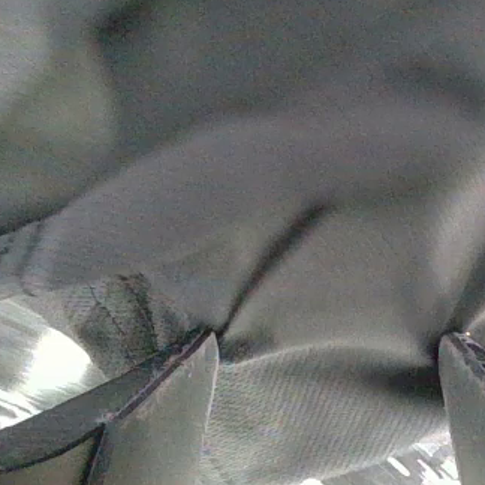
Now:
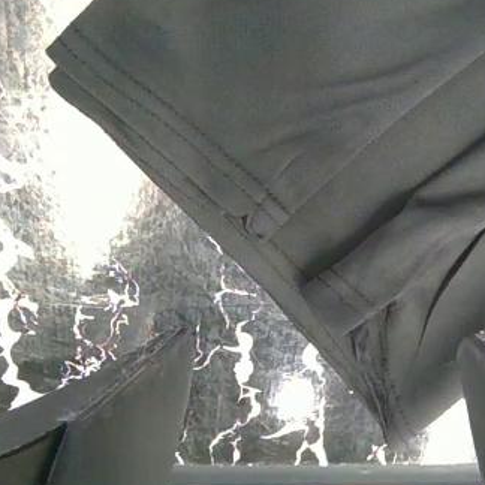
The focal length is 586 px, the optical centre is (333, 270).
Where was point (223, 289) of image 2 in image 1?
hidden
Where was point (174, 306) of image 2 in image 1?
hidden
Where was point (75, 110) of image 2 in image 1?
out of view
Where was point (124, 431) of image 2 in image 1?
on the gripper
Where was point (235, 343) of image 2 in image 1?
hidden
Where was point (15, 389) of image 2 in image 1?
out of view
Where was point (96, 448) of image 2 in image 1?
on the gripper
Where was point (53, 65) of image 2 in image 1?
out of view
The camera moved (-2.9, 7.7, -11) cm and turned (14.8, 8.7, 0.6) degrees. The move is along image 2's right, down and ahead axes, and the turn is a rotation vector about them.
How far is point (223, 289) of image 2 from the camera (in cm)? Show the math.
Same point in image 1: hidden, so can't triangulate
Depth ≈ 25.8 cm
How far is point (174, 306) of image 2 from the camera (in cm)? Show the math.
Same point in image 1: hidden, so can't triangulate
Depth ≈ 25.9 cm
